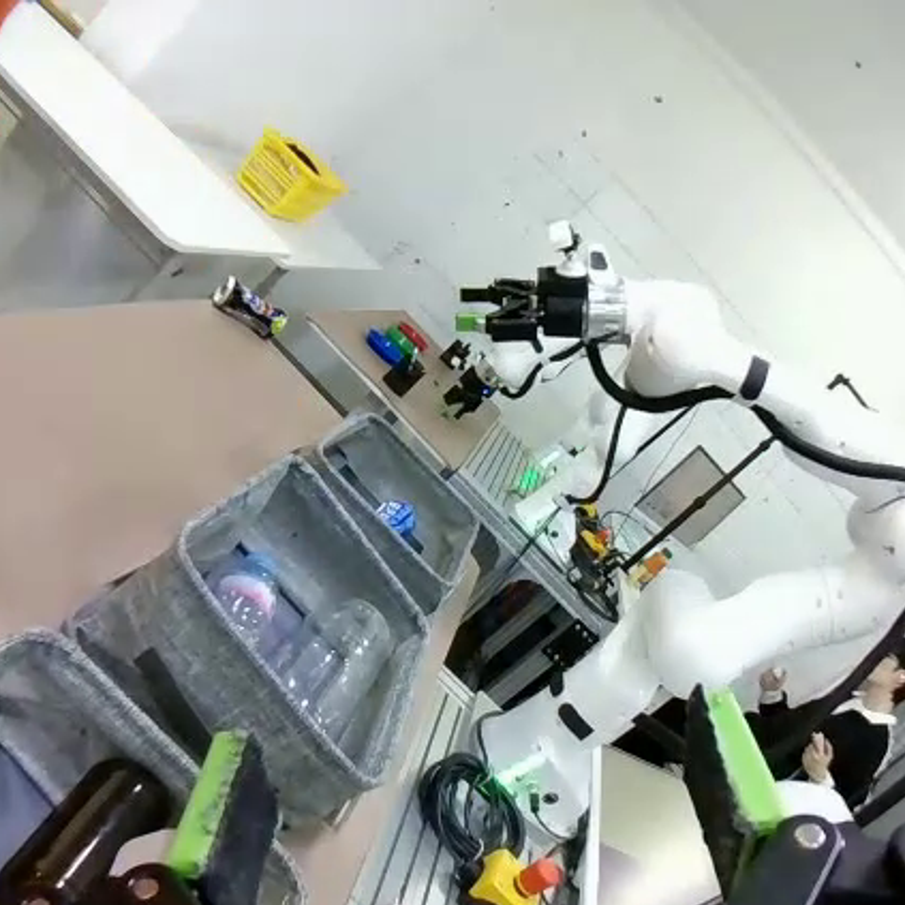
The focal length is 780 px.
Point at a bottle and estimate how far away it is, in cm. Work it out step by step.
Position in the image: (247, 589)
Opposite edges: (227, 569), (272, 614)
Apparent size = √((272 - 227)² + (614 - 569)²) = 64 px
True size ≈ 5.9 cm
Depth = focal length × true size / apparent size = 780 × 5.9 / 64 = 71.9 cm
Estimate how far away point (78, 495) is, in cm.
60.5
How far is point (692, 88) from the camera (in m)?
2.876
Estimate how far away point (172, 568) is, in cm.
46.4
